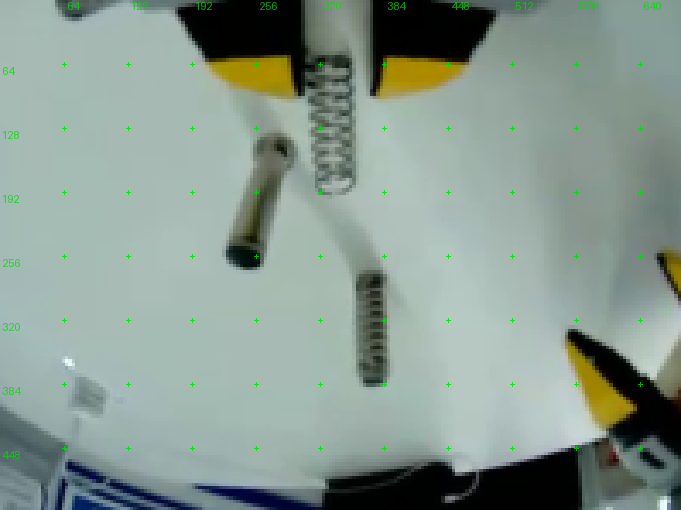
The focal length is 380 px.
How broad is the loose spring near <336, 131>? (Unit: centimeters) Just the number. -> 1.7
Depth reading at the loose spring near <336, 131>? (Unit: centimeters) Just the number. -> 13.4
